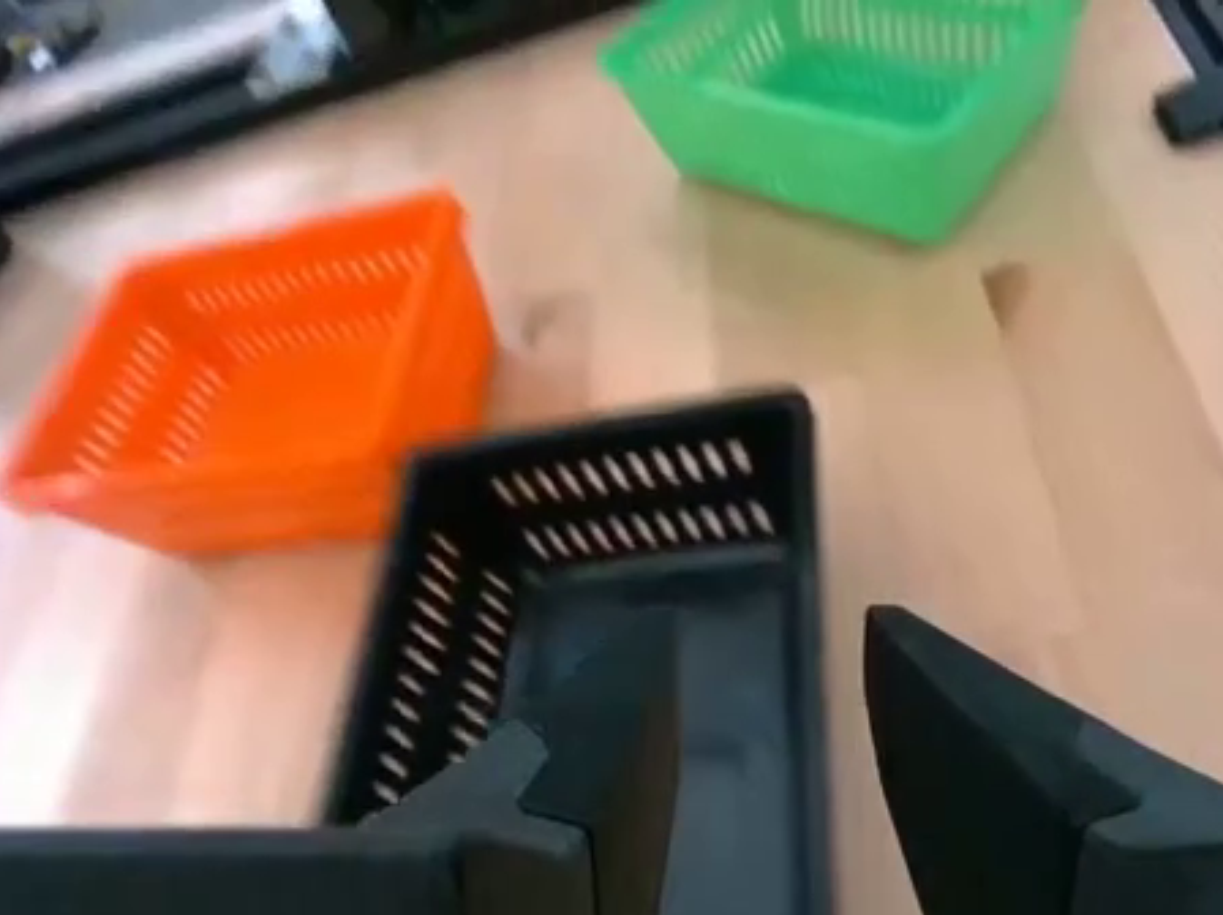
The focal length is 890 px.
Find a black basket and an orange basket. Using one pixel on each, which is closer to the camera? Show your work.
Black basket: at (595, 526), depth ≈ 25.8 cm
Orange basket: at (281, 358), depth ≈ 37.5 cm
Compare the depths: 25.8 < 37.5
Closer to the camera: black basket
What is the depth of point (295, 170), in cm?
48.3
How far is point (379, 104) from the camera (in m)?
0.495
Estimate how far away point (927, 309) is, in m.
0.298
